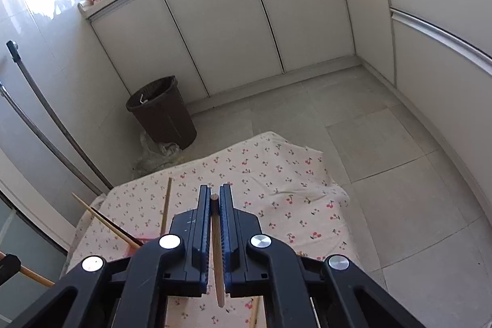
Moving sideways at a steady speed, the dark bin located at 158,107 would exit the picture quickest by heading which way, right or left?
a. right b. left
b.

The dark bin located at 158,107 would vanish from the frame earliest under a pan in which direction, right or left?
a. left b. right
b.

